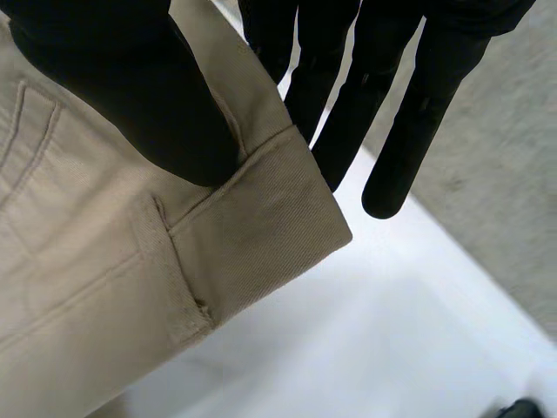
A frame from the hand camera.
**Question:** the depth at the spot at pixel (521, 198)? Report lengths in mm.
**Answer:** 535 mm

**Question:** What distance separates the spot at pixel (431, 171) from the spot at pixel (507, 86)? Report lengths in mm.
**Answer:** 175 mm

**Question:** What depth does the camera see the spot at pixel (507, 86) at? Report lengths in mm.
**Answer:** 510 mm

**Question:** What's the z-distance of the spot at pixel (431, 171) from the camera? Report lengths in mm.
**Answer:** 623 mm

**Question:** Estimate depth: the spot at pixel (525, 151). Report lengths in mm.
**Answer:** 516 mm

